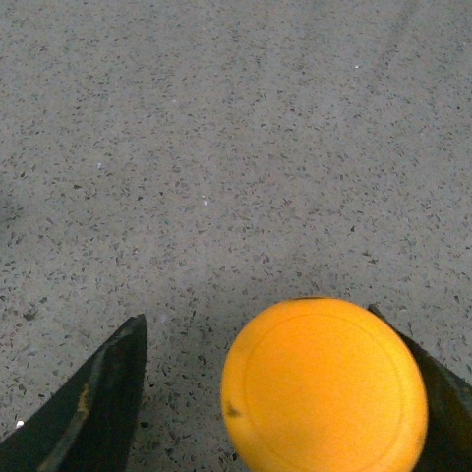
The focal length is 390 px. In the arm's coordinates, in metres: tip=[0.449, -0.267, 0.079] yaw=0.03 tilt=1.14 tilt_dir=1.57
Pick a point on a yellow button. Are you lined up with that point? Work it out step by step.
Yellow button: pixel (324, 393)
Spot straight below the gripper: (223, 380)
Gap right in the picture ≈ 0.009 m
Gap up in the picture ≈ -0.023 m
Picture right, in the arm's axes = (cos(yaw), sin(yaw)) = (cos(0.03), sin(0.03)) = (1.000, 0.030)
Picture up, in the arm's axes = (-sin(yaw), cos(yaw)) = (-0.030, 1.000)
Move = gap right × picture right + gap up × picture up = 0.009 × (1.000, 0.030) + (-0.023) × (-0.030, 1.000) = (0.010, -0.023) m
New position = tip + move = (0.449, -0.267) + (0.010, -0.023) = (0.459, -0.290) m
Distance to move = √(0.010² + (-0.023)²) = 0.025 m
Lined up (within 0.02 m)? 0.025 ≥ 0.02, so no
